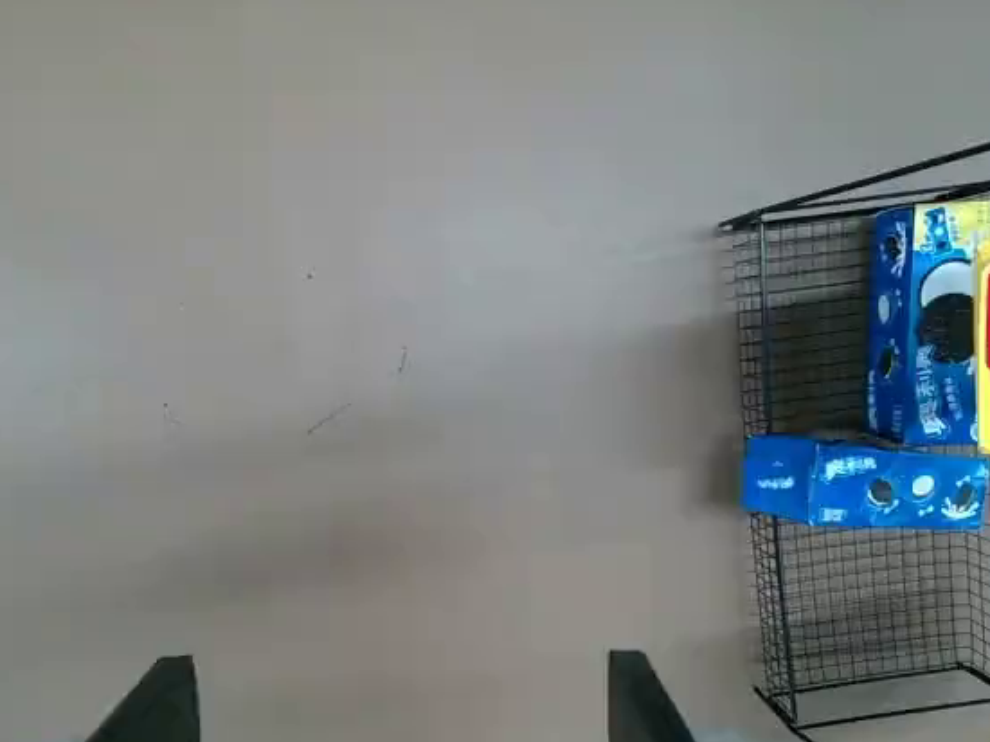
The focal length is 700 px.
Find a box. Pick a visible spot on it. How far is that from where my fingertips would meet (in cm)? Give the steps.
Where the fingertips would meet: at (408, 657), depth ≈ 15.6 cm
Box: at (810, 481), depth ≈ 45.0 cm
Ahead = object depth - fingertip depth = 45.0 - 15.6 = 29.4 cm
Right of the fingertips ≈ 24.5 cm
Down from the fingertips ≈ -1.0 cm
Distance = sqrt(ahead^2 + right^2 + down^2) = sqrt(29.4^2 + 24.5^2 + (-1.0)^2) = 38.3 cm
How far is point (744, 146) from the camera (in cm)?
53.7
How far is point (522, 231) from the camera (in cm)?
54.3
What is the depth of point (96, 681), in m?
0.584
